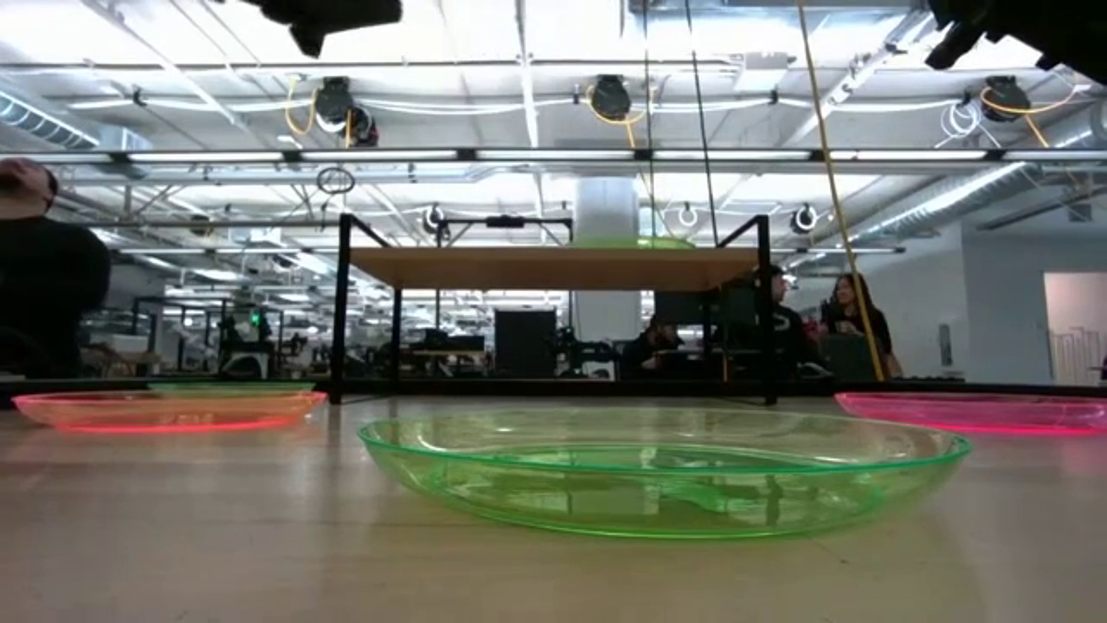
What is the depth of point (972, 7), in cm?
43.7
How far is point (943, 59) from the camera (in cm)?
47.8
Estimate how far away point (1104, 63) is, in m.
0.39
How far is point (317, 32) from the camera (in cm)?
46.5
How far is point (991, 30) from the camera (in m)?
0.43
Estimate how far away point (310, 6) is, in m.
0.42
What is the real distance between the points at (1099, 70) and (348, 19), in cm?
55.5
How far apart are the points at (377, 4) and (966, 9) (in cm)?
45.9
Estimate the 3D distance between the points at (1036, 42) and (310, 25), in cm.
55.0
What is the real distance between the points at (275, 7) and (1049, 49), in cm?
58.5
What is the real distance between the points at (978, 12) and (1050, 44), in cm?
6.9
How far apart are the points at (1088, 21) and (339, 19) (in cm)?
53.7
